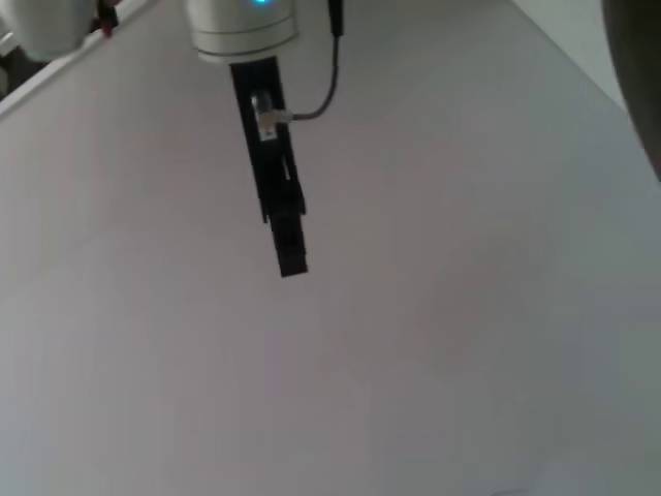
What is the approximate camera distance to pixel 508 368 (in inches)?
16.27

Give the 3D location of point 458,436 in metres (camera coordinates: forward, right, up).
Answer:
(0.408, 0.086, -0.120)

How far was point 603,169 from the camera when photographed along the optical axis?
449 mm

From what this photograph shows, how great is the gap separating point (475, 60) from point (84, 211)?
319 mm

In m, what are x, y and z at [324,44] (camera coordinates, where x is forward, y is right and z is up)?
(0.497, 0.001, 0.162)

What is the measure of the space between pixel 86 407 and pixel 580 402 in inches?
12.97

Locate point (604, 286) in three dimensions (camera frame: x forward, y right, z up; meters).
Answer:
(0.425, 0.188, -0.024)

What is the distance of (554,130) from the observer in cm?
46.1

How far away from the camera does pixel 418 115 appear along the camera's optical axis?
477mm

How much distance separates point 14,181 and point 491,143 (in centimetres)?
36.5

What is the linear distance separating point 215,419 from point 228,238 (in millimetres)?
128

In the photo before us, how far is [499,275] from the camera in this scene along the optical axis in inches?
17.06

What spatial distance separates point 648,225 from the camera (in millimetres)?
434

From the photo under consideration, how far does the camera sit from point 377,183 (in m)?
0.463

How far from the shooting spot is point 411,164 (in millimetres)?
465

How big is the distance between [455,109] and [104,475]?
356 millimetres

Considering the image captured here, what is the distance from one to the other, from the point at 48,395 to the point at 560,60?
440mm

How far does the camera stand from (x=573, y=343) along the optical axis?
415 mm
